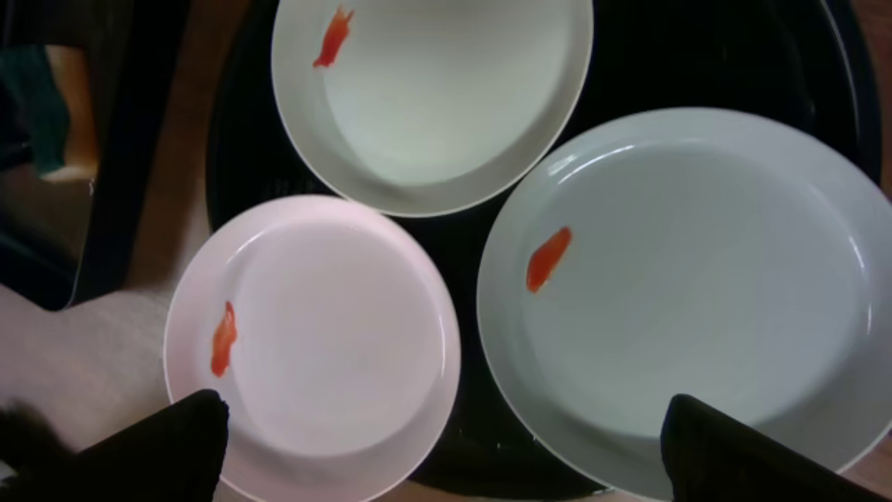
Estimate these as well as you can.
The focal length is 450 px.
Q: Would the hand remain short of the plate @ <336, 385> following a 30 cm forward move along its axis? Write 1 for yes and 0 for no.
A: 0
Q: Compute the lateral displacement of the plate @ <336, 385> from the center of the fingertips. No need to be exact.
A: left 7 cm
